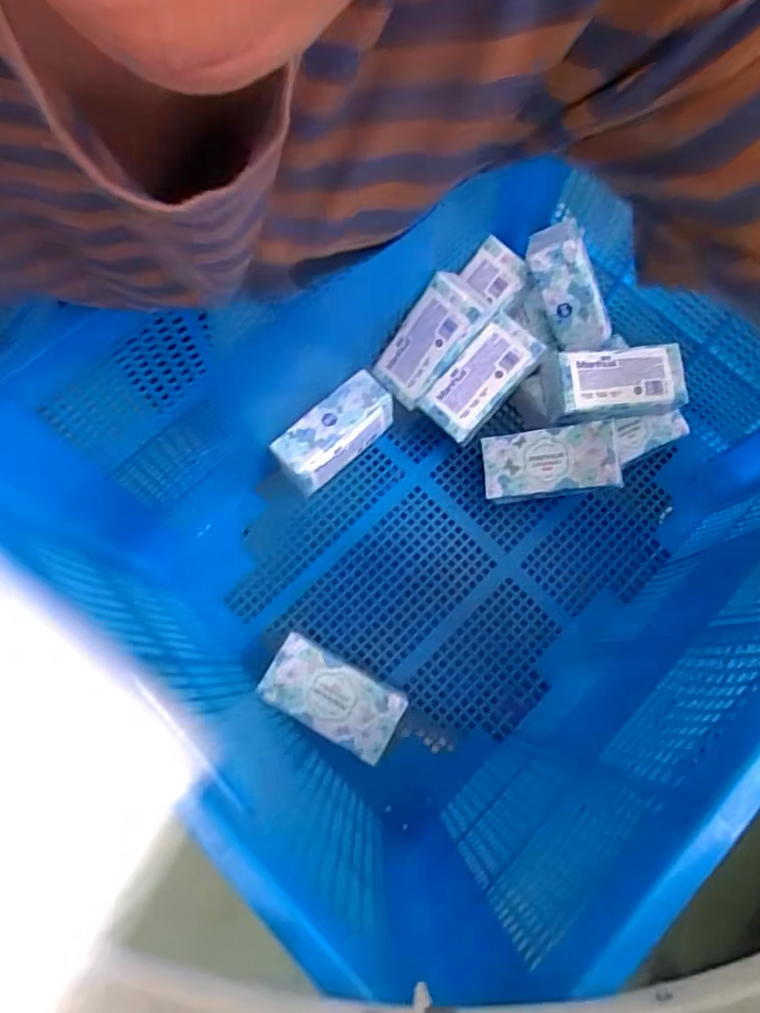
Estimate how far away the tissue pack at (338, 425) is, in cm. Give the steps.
Edges: (285, 475), (384, 388)
Physical span ≈ 19.1 cm
Apparent span = √((384 − 285)² + (475 − 388)²) = 132 px
Focal length ≈ 620 px
Depth = focal length × physical span ÷ apparent span = 620 × 19.1 ÷ 132 = 89.7 cm
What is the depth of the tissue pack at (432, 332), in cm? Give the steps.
Edges: (470, 287), (387, 388)
Physical span ≈ 18.7 cm
Apparent span = √((470 − 387)² + (388 − 287)²) = 131 px
Depth = focal length × physical span ÷ apparent span = 620 × 18.7 ÷ 131 = 88.5 cm
